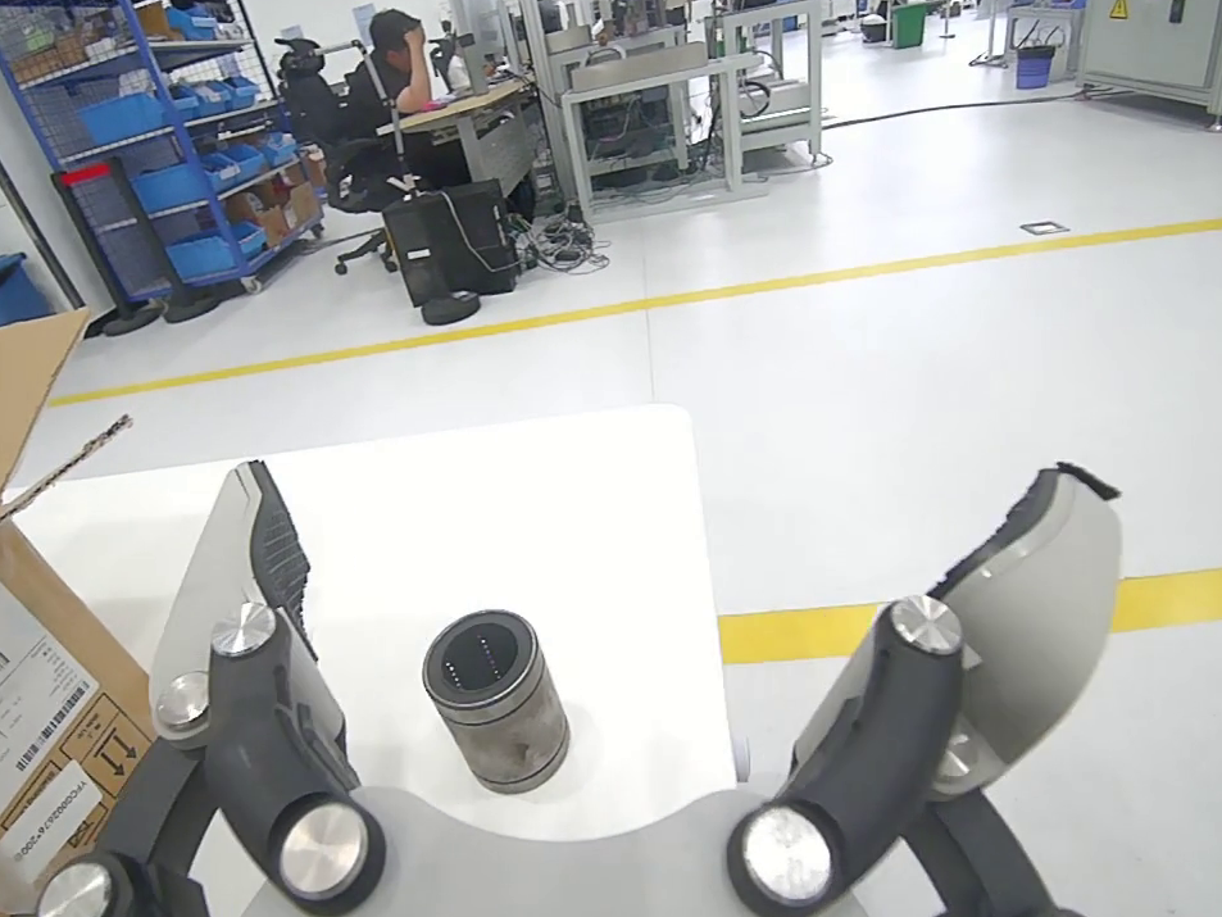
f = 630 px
In the real world, how long is the short dark metal cylinder at pixel (496, 699)? [millimetres] Answer in JSON.

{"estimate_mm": 81}

What's the actual width across the short dark metal cylinder at pixel (496, 699)? [millimetres] Answer in JSON.

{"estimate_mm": 46}

